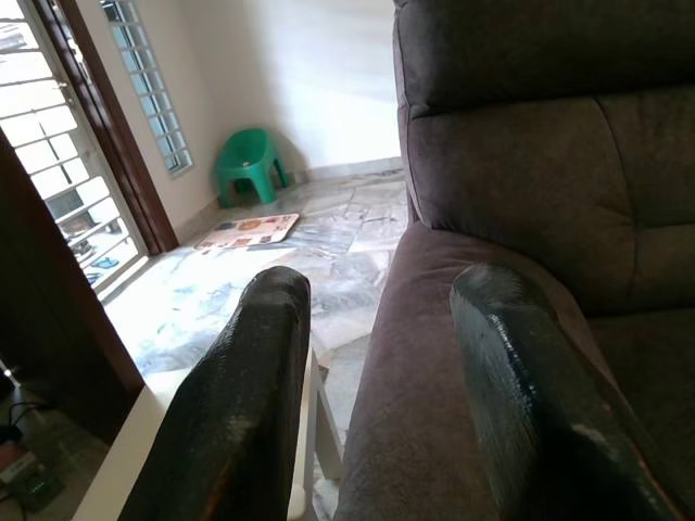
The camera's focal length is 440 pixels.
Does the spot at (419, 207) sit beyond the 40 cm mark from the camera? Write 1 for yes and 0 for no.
1

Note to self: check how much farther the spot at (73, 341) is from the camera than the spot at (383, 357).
41.3 cm, approximately.

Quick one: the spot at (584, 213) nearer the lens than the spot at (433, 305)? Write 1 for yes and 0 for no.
0

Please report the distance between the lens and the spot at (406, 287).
56.2 cm, roughly.

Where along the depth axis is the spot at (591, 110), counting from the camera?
It's 58.9 cm away.

